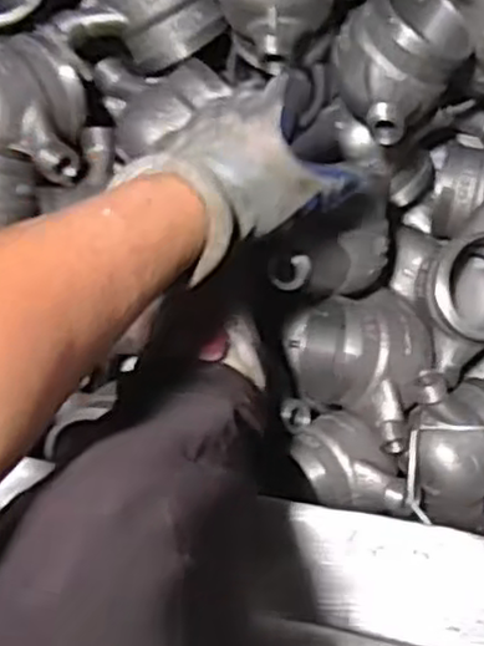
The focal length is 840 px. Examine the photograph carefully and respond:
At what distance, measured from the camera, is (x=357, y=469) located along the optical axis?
0.58 meters

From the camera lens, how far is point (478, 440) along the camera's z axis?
1.874 feet

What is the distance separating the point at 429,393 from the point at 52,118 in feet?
1.05

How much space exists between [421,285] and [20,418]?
0.39 meters

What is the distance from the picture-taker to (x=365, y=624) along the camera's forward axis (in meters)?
0.49

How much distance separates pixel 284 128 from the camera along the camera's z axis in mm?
458

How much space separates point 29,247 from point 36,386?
0.05 meters

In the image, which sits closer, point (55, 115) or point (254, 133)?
point (254, 133)

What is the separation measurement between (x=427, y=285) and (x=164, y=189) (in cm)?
28.8

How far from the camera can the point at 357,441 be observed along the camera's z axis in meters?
0.59

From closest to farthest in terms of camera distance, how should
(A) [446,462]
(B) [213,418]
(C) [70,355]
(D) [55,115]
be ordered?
(C) [70,355] < (B) [213,418] < (A) [446,462] < (D) [55,115]

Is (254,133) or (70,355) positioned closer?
(70,355)

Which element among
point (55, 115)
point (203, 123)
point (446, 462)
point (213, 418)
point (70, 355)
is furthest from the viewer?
point (55, 115)

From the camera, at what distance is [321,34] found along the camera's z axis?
645 mm

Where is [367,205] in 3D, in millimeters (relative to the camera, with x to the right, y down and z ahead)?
(87, -78, 576)

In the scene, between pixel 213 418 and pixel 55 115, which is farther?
pixel 55 115

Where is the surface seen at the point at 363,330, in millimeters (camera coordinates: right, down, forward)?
(85, 6, 579)

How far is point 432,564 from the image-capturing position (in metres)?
0.50

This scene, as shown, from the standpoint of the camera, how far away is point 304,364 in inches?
25.06

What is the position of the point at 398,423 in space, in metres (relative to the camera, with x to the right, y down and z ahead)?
(0.112, 0.072, 0.585)

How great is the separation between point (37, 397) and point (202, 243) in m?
0.12

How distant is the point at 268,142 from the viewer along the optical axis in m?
0.44

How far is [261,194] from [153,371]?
0.431 ft
